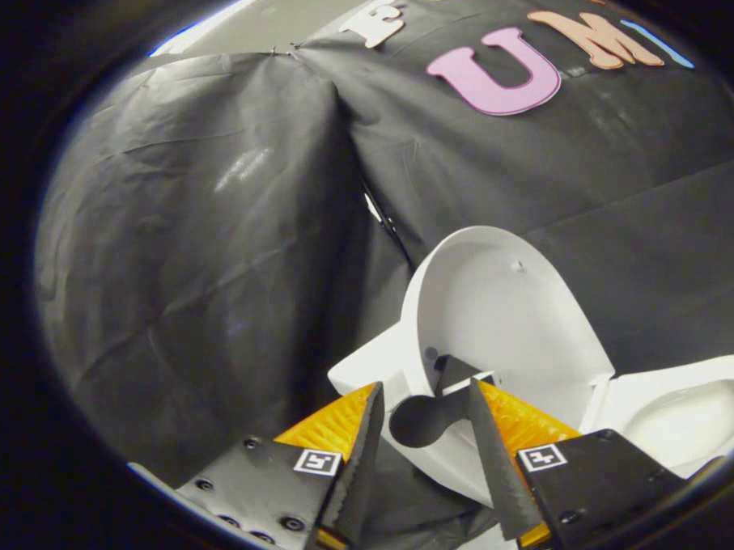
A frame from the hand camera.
Prompt: Please determine how far apart pixel (x=379, y=134) and pixel (x=402, y=152) are.
[a] 0.103 metres [b] 0.068 metres
Response: a

Prompt: Along the camera's depth axis, how much farther is pixel (x=379, y=134) than pixel (x=328, y=448)?
[a] 0.958 metres [b] 0.581 metres
Response: b

Prompt: Give an estimate of the distance between pixel (x=548, y=202) and pixel (x=625, y=218).
[a] 0.058 metres [b] 0.199 metres [c] 0.367 metres [d] 0.108 metres
Response: b

Prompt: Depth-wise, pixel (x=625, y=218) or pixel (x=402, y=152): which comes first?
[a] pixel (x=402, y=152) [b] pixel (x=625, y=218)
Response: b

Prompt: What's the depth to pixel (x=533, y=114)?
[a] 0.271 metres [b] 0.415 metres
Response: b

Prompt: how far pixel (x=260, y=279) from pixel (x=328, y=448)
[a] 0.842 metres [b] 0.450 metres
Response: b

Prompt: Give me the range from the camera to pixel (x=548, y=202).
[a] 0.251 metres [b] 0.479 metres
Response: b

